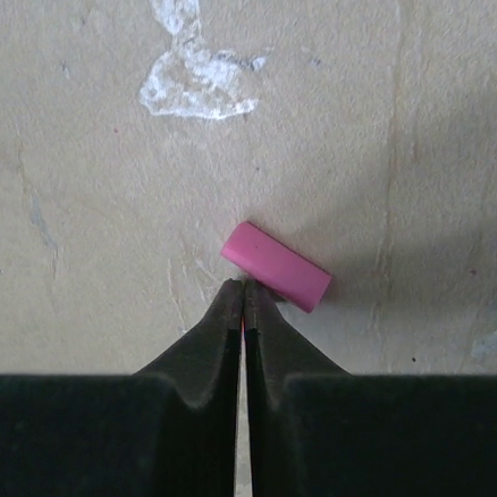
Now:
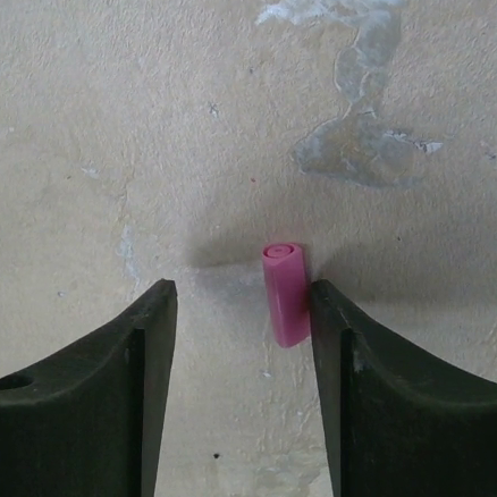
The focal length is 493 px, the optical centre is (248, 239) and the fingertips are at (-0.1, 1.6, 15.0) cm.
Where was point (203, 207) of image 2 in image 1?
[84, 166]
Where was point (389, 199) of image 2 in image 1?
[236, 127]
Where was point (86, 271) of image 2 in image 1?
[14, 246]
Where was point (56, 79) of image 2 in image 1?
out of view
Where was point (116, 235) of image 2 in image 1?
[26, 206]
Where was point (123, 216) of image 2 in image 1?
[25, 186]
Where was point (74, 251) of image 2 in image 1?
out of view
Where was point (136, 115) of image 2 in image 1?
[8, 86]
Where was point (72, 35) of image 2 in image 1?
out of view
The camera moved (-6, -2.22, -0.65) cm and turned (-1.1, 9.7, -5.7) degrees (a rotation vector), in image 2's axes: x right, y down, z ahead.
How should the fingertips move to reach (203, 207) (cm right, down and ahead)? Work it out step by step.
Same point in image 1: (84, 166)
Lens distortion: small
Without the rotation = (84, 166) rotated by (1.1, -9.7, 5.7) degrees = (-6, 129)
Disparity in x = -6 - 203 = -209 px
Pixels from centre = -6 - 248 = -254 px
Depth = (focal length · move right - pixels from centre · move ahead) / disparity = (493 · (-6) - (-254) · (-0.65)) / (-209) = (-2958 - 165.1) / (-209) = -3123.1 / (-209) = 14.9 cm
Right of the camera = (x - centre x) · depth / focal length = (203 - 248) · 14.9 / 493 = -1.4 cm
Down from the camera = (y - centre y) · depth / focal length = (207 - 239) · 14.9 / 493 = -1.0 cm
From the fingertips = (right, down, depth) - fingertips = (-1.4, -1.0, 14.9) - (-0.1, 1.6, 15.0) = (-1.3, -2.6, -0.1) cm
Between the fingers? no
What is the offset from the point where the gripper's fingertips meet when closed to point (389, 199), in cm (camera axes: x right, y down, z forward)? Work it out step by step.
Same point in image 1: (236, 127)
Lens distortion: small
Without the rotation = (236, 127) rotated by (1.1, -9.7, 5.7) degrees = (163, 110)
Disparity in x = 163 - 389 = -226 px
Pixels from centre = 163 - 248 = -85 px
Depth = (focal length · move right - pixels from centre · move ahead) / disparity = (493 · (-6) - (-85) · (-0.65)) / (-226) = (-2958 - 55.25) / (-226) = -3013.25 / (-226) = 13.3 cm
Right of the camera = (x - centre x) · depth / focal length = (389 - 248) · 13.3 / 493 = 3.8 cm
Down from the camera = (y - centre y) · depth / focal length = (199 - 239) · 13.3 / 493 = -1.1 cm
From the fingertips = (right, down, depth) - fingertips = (3.8, -1.1, 13.3) - (-0.1, 1.6, 15.0) = (3.9, -2.7, -1.7) cm
Between the fingers? no
